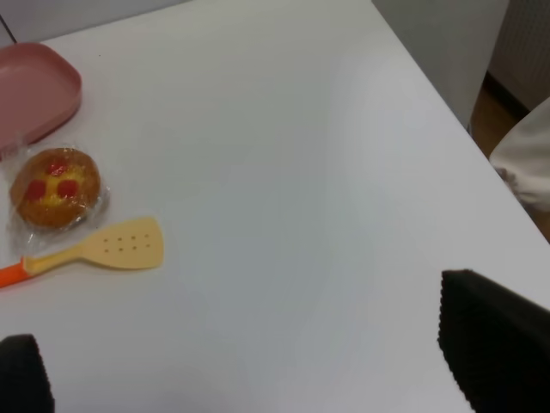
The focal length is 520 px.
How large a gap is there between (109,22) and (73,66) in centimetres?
9.2

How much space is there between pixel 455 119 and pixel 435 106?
23mm

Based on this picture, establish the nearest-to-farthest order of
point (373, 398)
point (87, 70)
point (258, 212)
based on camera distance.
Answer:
point (373, 398) → point (258, 212) → point (87, 70)

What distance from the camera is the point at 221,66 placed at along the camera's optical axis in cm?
54.8

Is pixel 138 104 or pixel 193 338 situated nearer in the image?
pixel 193 338

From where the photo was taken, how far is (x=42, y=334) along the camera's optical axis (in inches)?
15.14

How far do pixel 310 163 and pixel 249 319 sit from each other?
0.151 meters

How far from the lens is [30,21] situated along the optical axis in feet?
1.865

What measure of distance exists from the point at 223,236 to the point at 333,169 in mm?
110

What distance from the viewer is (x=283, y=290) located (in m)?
0.377

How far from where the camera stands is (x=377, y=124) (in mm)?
465

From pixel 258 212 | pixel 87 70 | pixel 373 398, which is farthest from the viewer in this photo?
pixel 87 70

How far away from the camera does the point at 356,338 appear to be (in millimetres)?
347

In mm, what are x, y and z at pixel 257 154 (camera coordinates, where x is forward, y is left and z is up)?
(464, 14, 50)

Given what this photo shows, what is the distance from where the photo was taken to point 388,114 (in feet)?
1.539

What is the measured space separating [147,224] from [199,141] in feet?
0.335

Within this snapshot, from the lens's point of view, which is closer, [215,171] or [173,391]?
[173,391]

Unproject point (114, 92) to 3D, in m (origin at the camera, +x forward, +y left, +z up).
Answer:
(0.549, 0.167, 0.123)

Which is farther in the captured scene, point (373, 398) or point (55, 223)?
point (55, 223)

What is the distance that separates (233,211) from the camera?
429 mm

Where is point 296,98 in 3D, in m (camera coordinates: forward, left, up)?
(0.501, -0.022, 0.107)

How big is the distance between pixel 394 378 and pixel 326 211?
0.458ft

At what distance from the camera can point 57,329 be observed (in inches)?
15.17
